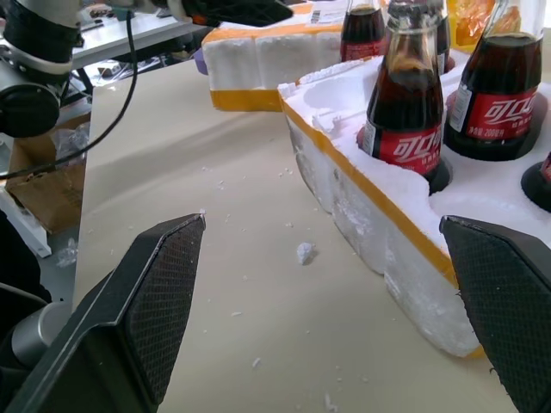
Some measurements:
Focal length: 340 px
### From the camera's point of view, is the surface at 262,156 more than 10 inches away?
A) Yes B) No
A)

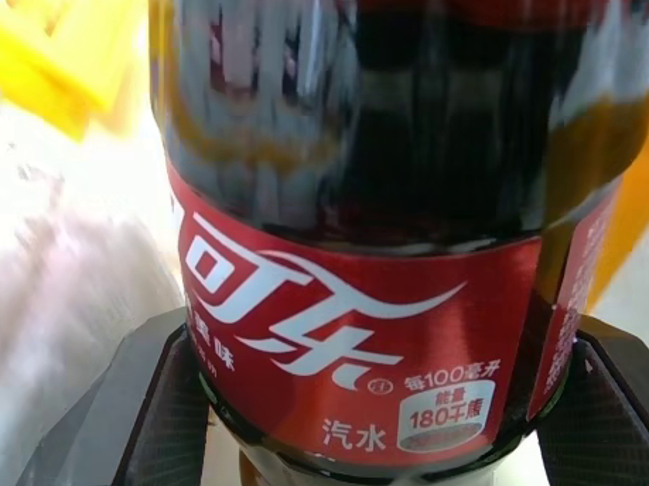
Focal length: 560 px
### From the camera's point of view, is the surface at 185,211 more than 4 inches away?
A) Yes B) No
B)

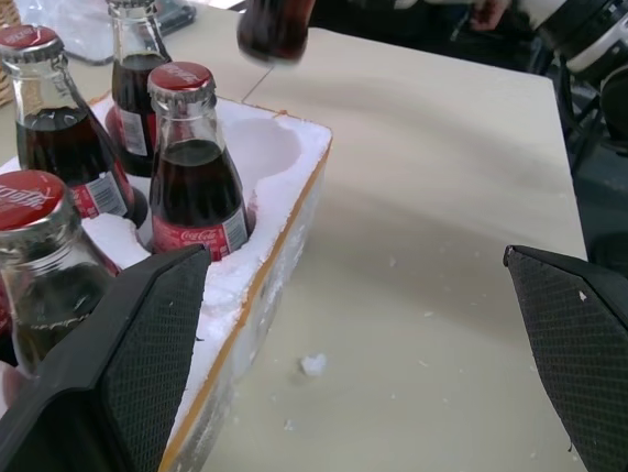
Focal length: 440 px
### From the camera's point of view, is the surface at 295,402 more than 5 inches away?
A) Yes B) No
A)

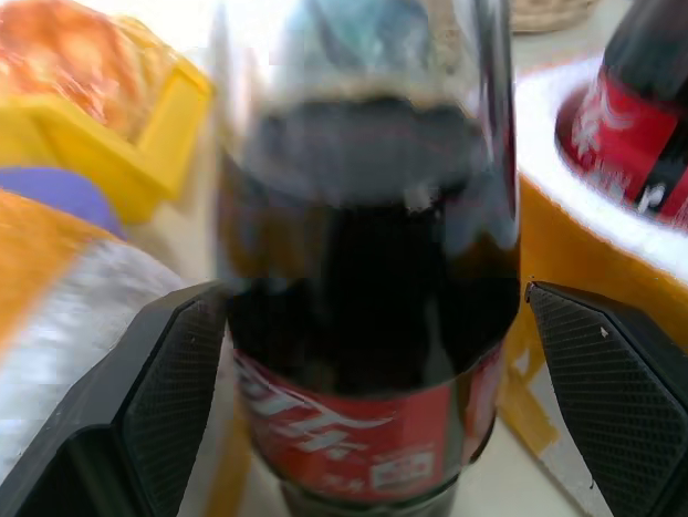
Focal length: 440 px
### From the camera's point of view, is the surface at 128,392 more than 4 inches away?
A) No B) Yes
A)

